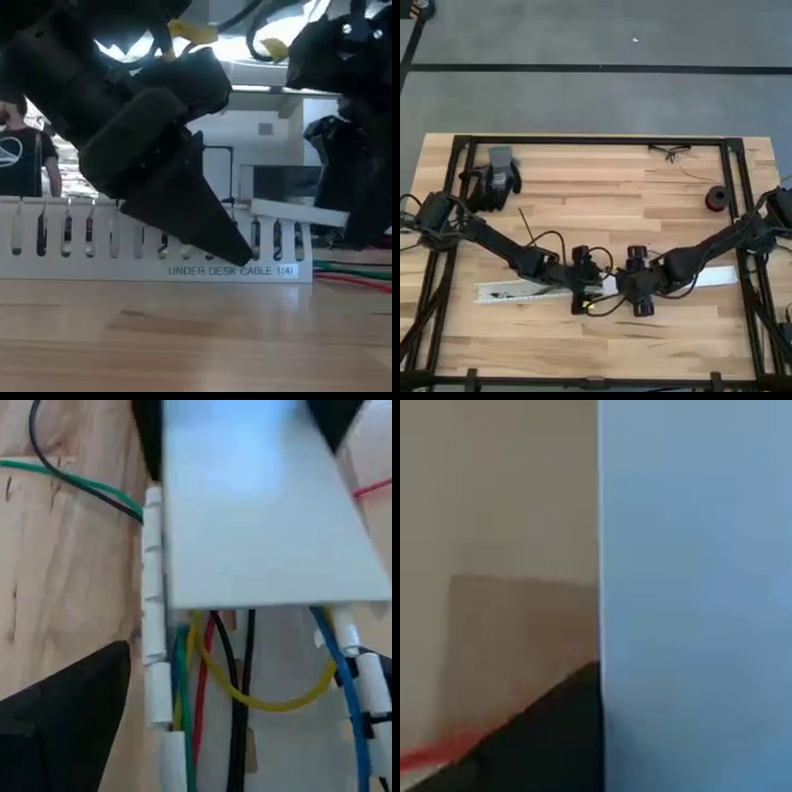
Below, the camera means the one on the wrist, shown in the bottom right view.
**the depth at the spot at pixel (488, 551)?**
I'd say 0.134 metres.

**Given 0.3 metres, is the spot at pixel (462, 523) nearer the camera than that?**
Yes

